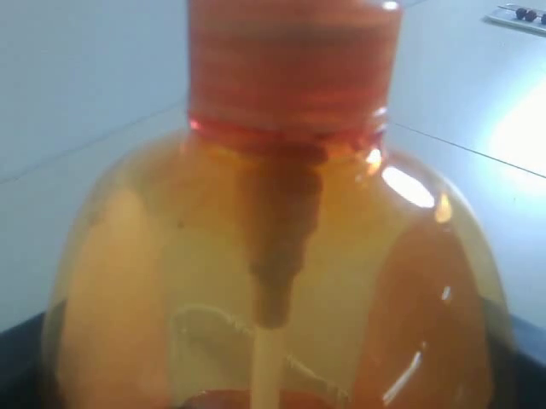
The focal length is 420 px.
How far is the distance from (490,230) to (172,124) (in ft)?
1.144

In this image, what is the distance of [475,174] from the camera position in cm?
43.3

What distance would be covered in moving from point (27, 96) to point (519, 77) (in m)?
0.648

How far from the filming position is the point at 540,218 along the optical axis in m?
0.381

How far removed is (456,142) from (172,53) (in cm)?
34.2

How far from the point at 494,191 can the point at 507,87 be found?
27.5 cm

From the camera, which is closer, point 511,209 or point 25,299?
point 25,299

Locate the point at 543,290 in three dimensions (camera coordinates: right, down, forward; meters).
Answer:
(0.202, 0.078, 0.315)

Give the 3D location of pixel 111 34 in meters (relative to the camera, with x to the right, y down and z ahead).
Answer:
(-0.158, -0.149, 0.419)

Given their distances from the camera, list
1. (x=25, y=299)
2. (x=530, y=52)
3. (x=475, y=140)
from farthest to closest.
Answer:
(x=530, y=52) → (x=475, y=140) → (x=25, y=299)

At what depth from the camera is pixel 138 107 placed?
488mm

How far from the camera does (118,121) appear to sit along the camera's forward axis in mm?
474

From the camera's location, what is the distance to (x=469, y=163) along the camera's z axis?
0.448 meters

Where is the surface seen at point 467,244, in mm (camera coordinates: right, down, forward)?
(163, 49, 351)

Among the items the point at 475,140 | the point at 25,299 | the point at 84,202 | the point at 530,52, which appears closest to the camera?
the point at 25,299

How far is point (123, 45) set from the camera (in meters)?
0.435

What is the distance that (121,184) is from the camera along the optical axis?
39.7 cm

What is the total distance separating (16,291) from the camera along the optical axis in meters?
0.301

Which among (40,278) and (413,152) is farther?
(413,152)

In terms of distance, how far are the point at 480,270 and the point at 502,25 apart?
0.714 meters

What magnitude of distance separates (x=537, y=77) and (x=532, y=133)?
0.637 ft

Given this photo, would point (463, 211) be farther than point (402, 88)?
No

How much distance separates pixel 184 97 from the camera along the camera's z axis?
0.537m
